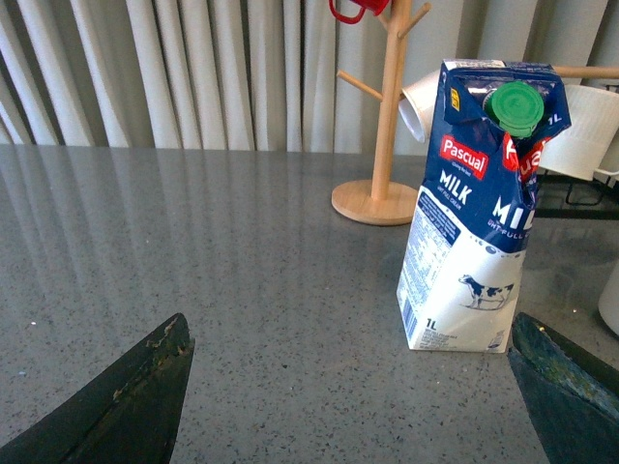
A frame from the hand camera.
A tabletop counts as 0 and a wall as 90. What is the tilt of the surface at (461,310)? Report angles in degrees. 80°
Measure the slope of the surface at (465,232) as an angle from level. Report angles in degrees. 79°
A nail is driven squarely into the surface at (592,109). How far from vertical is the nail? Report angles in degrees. 74°
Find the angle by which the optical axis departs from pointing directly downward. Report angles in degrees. 62°
